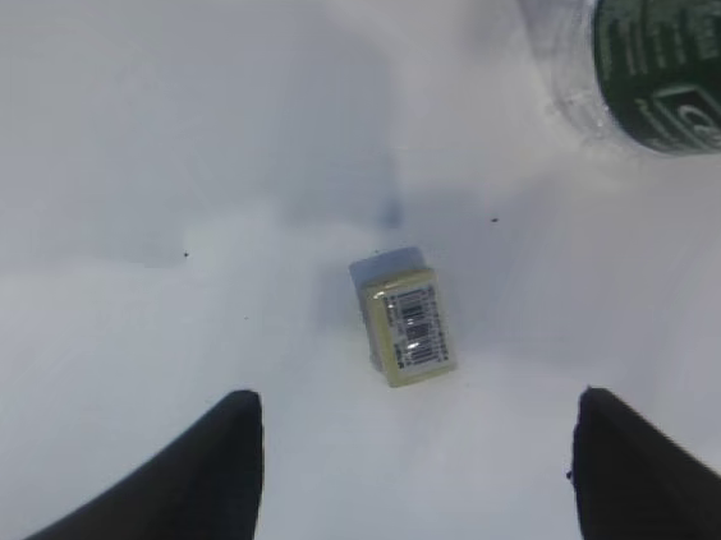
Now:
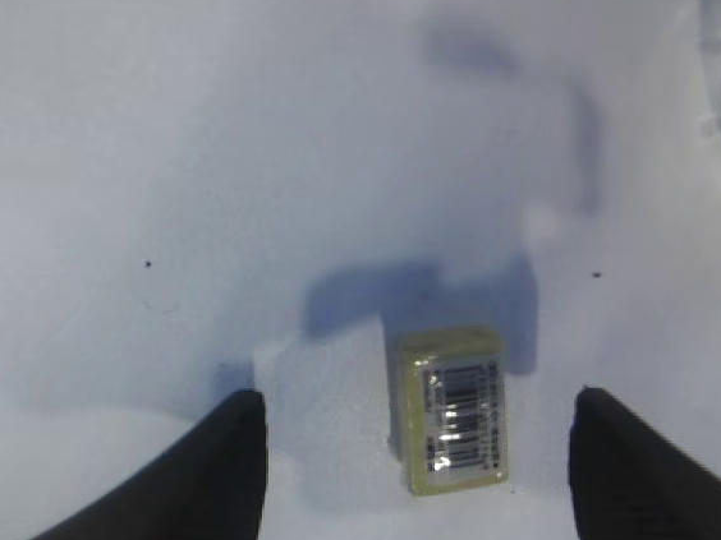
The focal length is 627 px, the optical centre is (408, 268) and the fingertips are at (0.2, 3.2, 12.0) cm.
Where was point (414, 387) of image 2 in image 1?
[379, 311]
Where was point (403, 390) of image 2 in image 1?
[373, 319]
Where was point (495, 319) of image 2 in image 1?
[429, 260]
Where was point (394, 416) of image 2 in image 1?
[371, 340]
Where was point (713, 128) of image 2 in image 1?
[553, 108]
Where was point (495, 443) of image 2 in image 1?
[442, 342]
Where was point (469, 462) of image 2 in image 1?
[427, 358]
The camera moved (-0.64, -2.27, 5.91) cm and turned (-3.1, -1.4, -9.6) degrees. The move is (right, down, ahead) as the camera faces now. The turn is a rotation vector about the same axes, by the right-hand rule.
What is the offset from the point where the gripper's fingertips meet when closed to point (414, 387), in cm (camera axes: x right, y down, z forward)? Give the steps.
Match in image 1: (379, 311)
Lens distortion: small
With the camera's turn undone = (379, 311) rotated by (3.1, 1.4, 9.6) degrees = (390, 273)
Shift in y = 273 - 387 = -114 px
Pixels from centre = 273 - 268 = 5 px
Depth = (focal length * move down - pixels from centre * move ahead) / shift = (627 * (-2.27) - 5 * 5.91) / (-114) = (-1423.29 - 29.55) / (-114) = -1452.84 / (-114) = 12.7 cm
Right of the camera = (x - centre x) * depth / focal length = (414 - 408) * 12.7 / 627 = 0.1 cm
Down from the camera = (y - centre y) * depth / focal length = (387 - 268) * 12.7 / 627 = 2.4 cm
From the fingertips = (right, down, depth) - fingertips = (0.1, 2.4, 12.7) - (0.2, 3.2, 12.0) = (-0.1, -0.8, 0.7) cm
Between the fingers? maybe
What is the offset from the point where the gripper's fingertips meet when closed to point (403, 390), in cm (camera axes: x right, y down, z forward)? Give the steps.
Match in image 1: (373, 319)
Lens distortion: small
With the camera's turn undone = (373, 319) rotated by (3.1, 1.4, 9.6) degrees = (383, 280)
Shift in y = 280 - 390 = -110 px
Pixels from centre = 280 - 268 = 12 px
Depth = (focal length * move down - pixels from centre * move ahead) / shift = (627 * (-2.27) - 12 * 5.91) / (-110) = (-1423.29 - 70.92) / (-110) = -1494.21 / (-110) = 13.6 cm
Right of the camera = (x - centre x) * depth / focal length = (403 - 408) * 13.6 / 627 = -0.1 cm
Down from the camera = (y - centre y) * depth / focal length = (390 - 268) * 13.6 / 627 = 2.6 cm
From the fingertips = (right, down, depth) - fingertips = (-0.1, 2.6, 13.6) - (0.2, 3.2, 12.0) = (-0.3, -0.6, 1.6) cm
Between the fingers? no
